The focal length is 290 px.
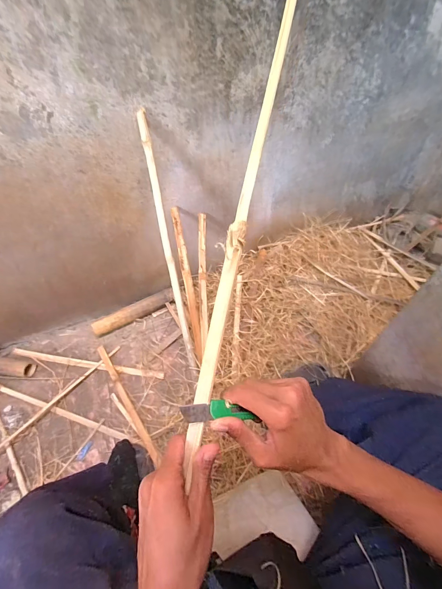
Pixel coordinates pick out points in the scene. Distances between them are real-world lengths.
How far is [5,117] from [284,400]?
75.4cm

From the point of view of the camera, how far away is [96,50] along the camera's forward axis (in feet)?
1.752

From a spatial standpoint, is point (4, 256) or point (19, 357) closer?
point (4, 256)

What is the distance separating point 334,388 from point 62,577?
0.541 metres

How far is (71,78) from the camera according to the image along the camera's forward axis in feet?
1.844

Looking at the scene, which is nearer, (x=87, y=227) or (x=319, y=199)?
(x=87, y=227)

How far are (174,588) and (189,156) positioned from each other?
2.701ft

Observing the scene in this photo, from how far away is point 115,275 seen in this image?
1.039 metres

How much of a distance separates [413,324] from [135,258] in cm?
82.9

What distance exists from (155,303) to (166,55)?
795mm

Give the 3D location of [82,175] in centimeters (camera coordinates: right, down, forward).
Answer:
(-36.2, -31.3, 71.5)

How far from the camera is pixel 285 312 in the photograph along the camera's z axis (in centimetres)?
110.0

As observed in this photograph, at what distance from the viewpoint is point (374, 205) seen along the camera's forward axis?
1228mm

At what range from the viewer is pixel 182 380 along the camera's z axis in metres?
1.032

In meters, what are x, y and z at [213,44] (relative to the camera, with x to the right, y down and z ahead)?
(-0.016, -0.560, 0.597)

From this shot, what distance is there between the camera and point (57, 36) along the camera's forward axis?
500 millimetres

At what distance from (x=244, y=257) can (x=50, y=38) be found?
2.916 ft

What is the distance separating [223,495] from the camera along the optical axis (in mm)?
749

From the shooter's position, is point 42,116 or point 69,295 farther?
point 69,295

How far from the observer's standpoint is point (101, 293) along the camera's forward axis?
1080 millimetres

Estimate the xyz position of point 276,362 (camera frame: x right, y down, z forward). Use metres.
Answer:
(0.188, 0.224, 0.999)

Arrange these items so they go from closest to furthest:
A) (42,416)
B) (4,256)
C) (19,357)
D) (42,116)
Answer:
1. (42,116)
2. (4,256)
3. (42,416)
4. (19,357)

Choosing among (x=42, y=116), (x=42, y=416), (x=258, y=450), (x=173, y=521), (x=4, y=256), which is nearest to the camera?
(x=173, y=521)
